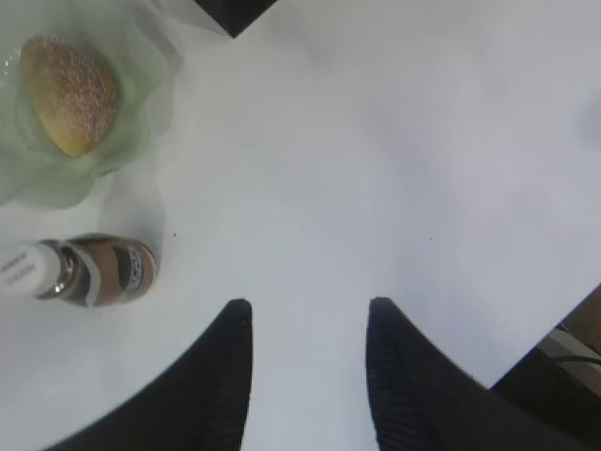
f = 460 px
<question>How wide should I open the fingers to get around the bread? (in cm)</question>
<answer>7.4 centimeters</answer>
<question>Which sits in front relative to the camera, the bottle or the bread?</question>
<answer>the bottle</answer>
